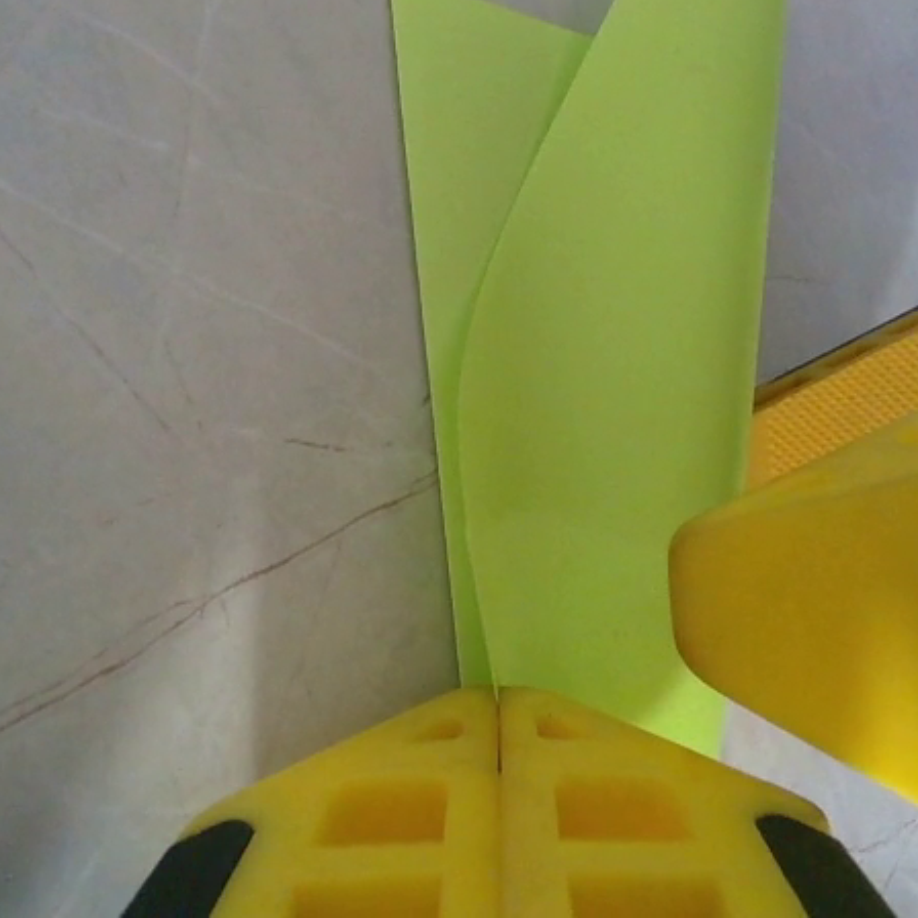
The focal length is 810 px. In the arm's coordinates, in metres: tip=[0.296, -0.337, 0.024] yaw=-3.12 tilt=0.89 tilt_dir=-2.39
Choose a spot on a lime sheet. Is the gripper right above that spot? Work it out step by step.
Lime sheet: at (611, 345)
Spot straight below the gripper: (499, 733)
Gap right in the image ≈ 0.019 m
Gap up in the image ≈ 0.048 m
Image right, in the arm's axes = (cos(yaw), sin(yaw)) = (cos(-3.12), sin(-3.12)) = (-1.000, -0.022)
Image up, in the arm's axes = (-sin(yaw), cos(yaw)) = (0.022, -1.000)
Move = gap right · image right + gap up · image up = 0.019 · (-1.000, -0.022) + 0.048 · (0.022, -1.000) = (-0.018, -0.048) m
Target = tip + move = (0.296, -0.337) + (-0.018, -0.048) = (0.278, -0.385) m
Distance to move = √((-0.018)² + (-0.048)²) = 0.051 m
Lined up (within 0.02 m)? 0.051 ≥ 0.02, so no
